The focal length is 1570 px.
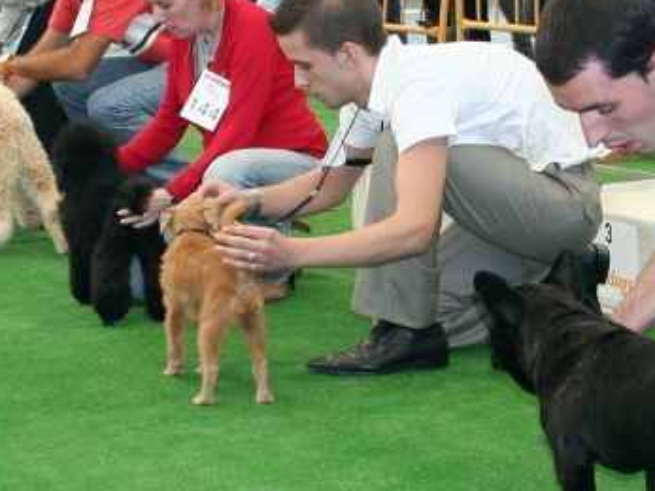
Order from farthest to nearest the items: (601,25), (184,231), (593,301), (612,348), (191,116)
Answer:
(191,116) → (184,231) → (593,301) → (612,348) → (601,25)

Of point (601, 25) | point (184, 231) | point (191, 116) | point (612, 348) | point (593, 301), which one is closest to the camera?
point (601, 25)

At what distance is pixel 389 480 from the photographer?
3.48 metres

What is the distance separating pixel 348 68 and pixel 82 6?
256 cm

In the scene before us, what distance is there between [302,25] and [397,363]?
42.0 inches

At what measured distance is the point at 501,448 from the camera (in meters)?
3.69

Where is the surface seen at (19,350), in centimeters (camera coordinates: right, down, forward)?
(-92, 31, 472)

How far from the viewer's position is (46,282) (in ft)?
18.6

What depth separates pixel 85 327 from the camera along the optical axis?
4977mm

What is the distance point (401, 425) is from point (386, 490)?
0.47 meters

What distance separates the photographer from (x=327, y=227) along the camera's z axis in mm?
6407

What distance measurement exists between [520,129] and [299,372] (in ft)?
3.01

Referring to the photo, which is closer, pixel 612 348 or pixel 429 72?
pixel 612 348

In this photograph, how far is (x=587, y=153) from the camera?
4.41 m

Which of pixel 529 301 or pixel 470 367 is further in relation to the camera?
pixel 470 367

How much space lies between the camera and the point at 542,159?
14.1ft

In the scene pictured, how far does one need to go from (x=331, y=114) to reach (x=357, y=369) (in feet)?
19.7

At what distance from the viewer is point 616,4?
238cm

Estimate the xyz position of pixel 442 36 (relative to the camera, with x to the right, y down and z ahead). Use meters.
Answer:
(0.68, -1.23, 9.21)

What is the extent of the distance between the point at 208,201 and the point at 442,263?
0.81 metres

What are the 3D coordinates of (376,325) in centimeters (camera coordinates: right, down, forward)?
(14, 23, 442)

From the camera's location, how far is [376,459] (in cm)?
363

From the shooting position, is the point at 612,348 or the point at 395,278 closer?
the point at 612,348
